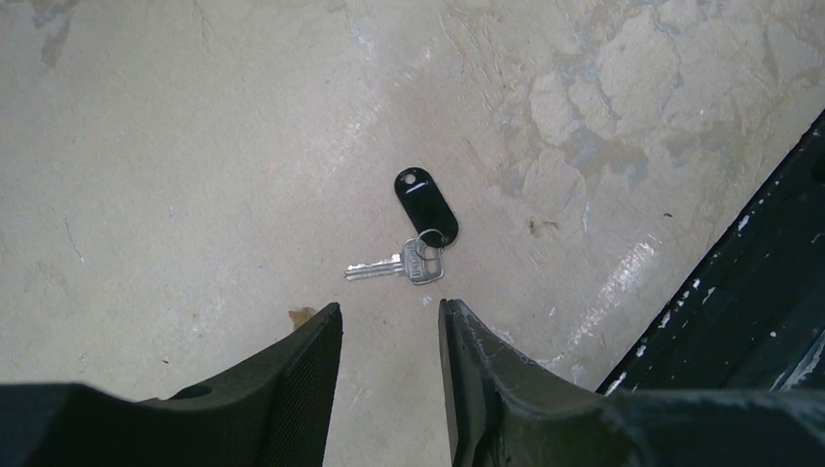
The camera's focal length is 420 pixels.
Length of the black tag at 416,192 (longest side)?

The longest side of the black tag at 416,192 is approximately 1.9in.

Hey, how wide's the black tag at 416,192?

The estimated width of the black tag at 416,192 is 0.9in.

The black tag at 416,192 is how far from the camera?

The image puts the black tag at 416,192 at a depth of 9.2in.

